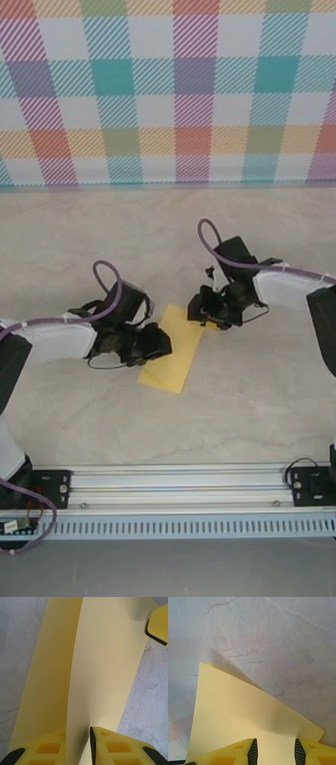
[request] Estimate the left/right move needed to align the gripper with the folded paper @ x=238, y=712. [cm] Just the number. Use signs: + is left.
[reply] 2.9
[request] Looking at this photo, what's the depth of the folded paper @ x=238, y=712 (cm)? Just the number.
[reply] 11.5
